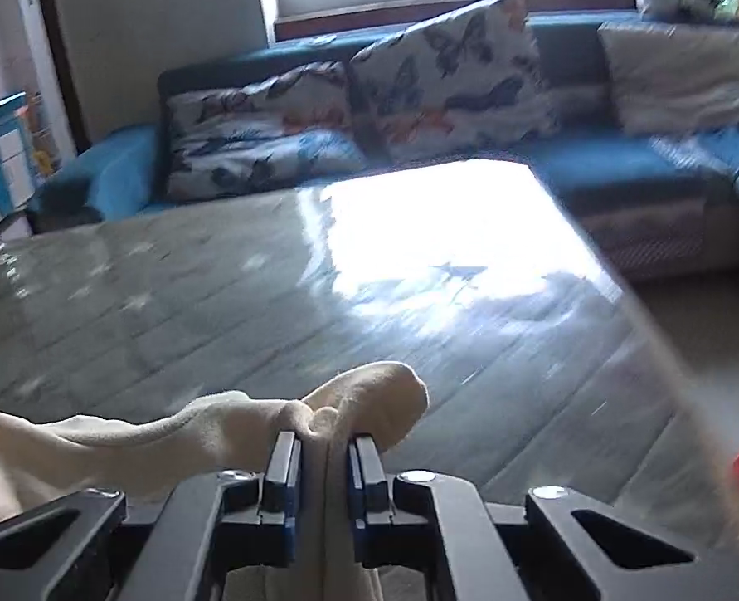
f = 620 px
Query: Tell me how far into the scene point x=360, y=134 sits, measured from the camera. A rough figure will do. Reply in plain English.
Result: Looking through the camera, point x=360, y=134 is about 195 cm away.
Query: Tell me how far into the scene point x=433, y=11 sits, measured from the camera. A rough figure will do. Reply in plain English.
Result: Looking through the camera, point x=433, y=11 is about 236 cm away.
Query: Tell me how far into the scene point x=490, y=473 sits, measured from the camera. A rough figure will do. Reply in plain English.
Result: Looking through the camera, point x=490, y=473 is about 26 cm away.
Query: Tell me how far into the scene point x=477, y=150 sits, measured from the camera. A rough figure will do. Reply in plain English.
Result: Looking through the camera, point x=477, y=150 is about 184 cm away.
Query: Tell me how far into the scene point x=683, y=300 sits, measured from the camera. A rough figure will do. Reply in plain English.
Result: Looking through the camera, point x=683, y=300 is about 155 cm away.
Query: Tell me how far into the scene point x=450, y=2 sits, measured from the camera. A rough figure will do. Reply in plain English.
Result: Looking through the camera, point x=450, y=2 is about 238 cm away.
